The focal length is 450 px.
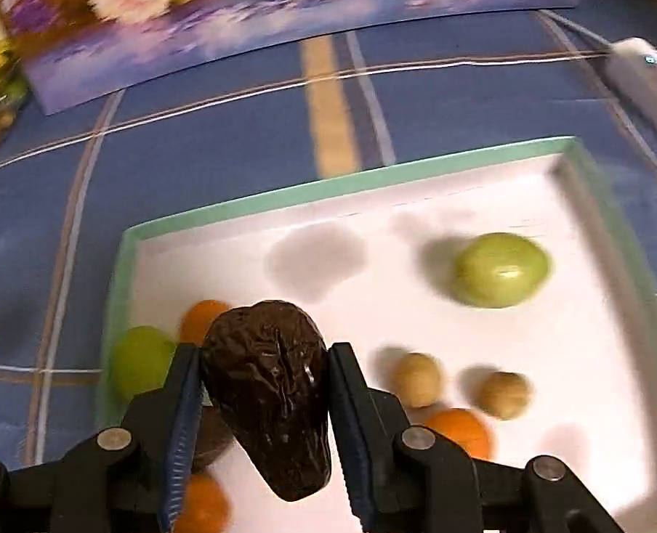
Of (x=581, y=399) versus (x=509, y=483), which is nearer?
(x=509, y=483)

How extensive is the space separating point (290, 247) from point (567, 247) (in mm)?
170

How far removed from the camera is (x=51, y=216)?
1.046 ft

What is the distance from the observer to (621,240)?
215mm

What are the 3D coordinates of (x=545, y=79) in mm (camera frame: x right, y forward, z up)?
(182, 310, 146)

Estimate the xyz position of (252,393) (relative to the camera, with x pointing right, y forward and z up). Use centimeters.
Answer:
(-1.8, 10.7, -3.2)

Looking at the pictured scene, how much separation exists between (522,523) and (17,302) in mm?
348

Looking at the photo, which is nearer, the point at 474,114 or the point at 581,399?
the point at 581,399

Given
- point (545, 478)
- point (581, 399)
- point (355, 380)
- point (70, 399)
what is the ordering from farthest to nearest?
1. point (70, 399)
2. point (581, 399)
3. point (355, 380)
4. point (545, 478)

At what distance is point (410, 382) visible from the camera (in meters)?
0.200

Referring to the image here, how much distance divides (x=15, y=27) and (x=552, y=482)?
20.55 inches

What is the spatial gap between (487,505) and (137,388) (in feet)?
0.599

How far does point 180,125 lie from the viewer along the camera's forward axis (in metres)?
0.344

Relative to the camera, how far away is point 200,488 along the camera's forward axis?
0.182 meters

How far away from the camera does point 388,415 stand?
0.322 ft

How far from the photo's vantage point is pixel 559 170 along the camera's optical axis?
260 millimetres

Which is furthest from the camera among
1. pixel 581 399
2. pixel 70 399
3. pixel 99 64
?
pixel 99 64

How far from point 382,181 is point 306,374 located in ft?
0.553

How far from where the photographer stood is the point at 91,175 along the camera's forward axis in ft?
1.093

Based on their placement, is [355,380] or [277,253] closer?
[355,380]

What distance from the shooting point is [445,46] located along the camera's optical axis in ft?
1.130

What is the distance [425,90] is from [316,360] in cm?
26.7

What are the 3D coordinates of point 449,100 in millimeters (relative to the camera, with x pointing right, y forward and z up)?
(93, 309, 121)
